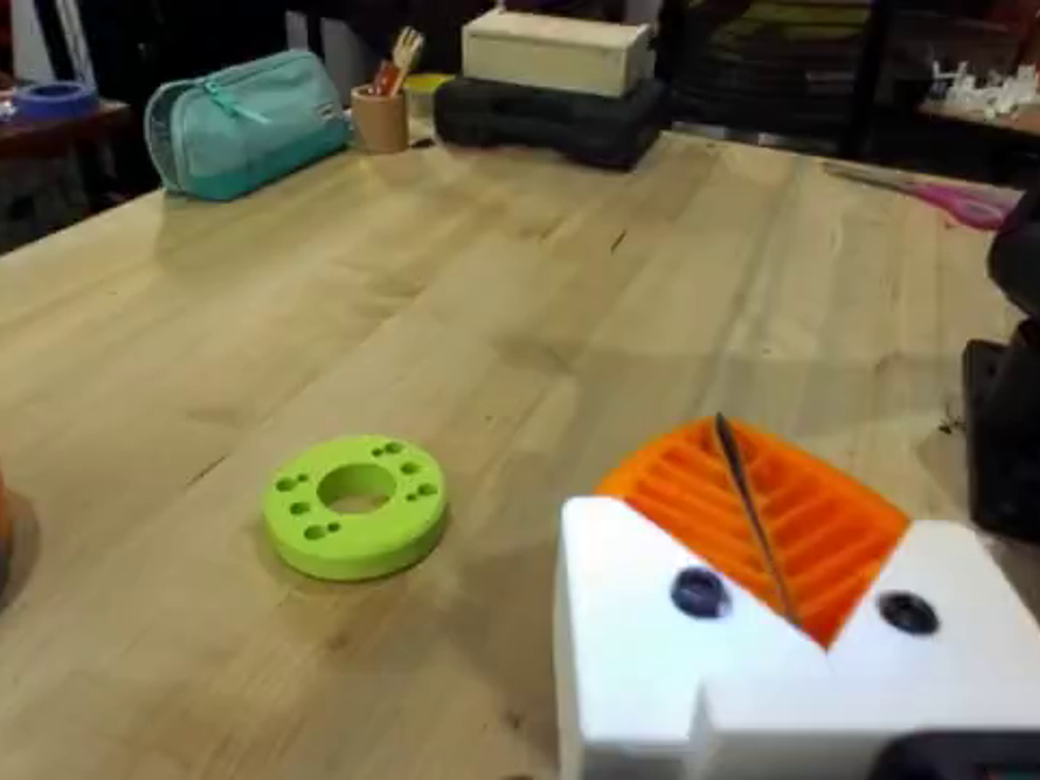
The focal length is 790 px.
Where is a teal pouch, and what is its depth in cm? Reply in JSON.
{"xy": [245, 122], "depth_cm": 73.0}
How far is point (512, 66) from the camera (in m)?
0.888
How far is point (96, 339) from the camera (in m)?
0.531
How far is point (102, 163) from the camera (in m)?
2.536
